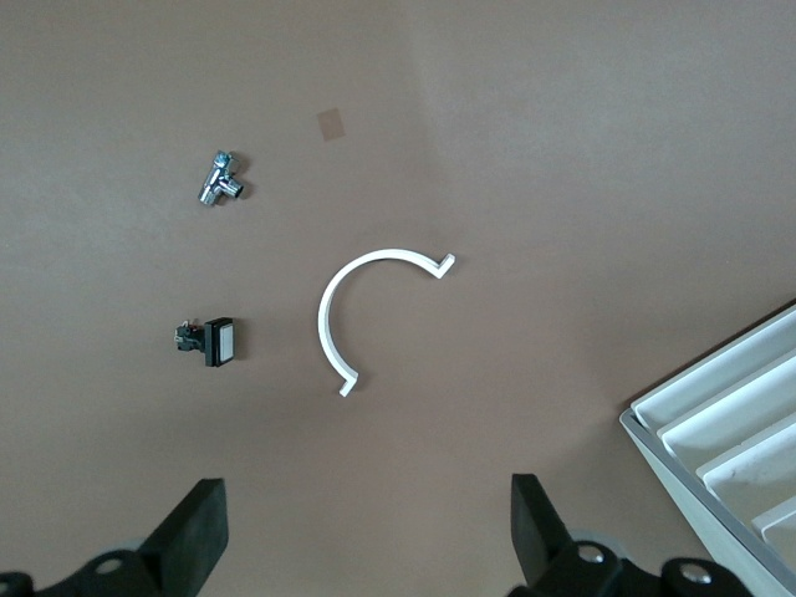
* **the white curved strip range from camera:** 52.0 centimetres
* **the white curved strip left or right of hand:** right
